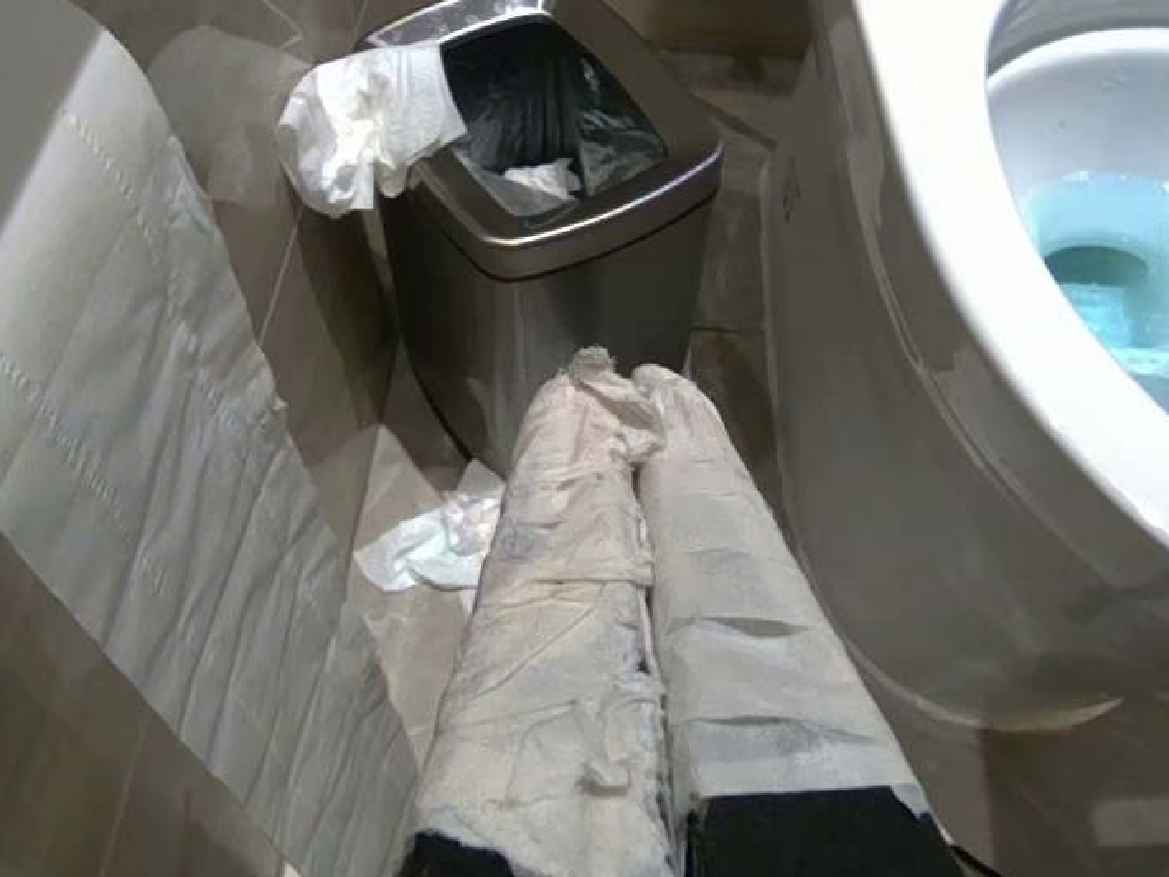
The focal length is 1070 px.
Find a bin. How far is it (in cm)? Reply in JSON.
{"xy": [536, 276], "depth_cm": 64.6}
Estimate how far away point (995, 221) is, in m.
0.47
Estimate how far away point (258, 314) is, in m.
0.62
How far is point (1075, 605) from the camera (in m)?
0.45
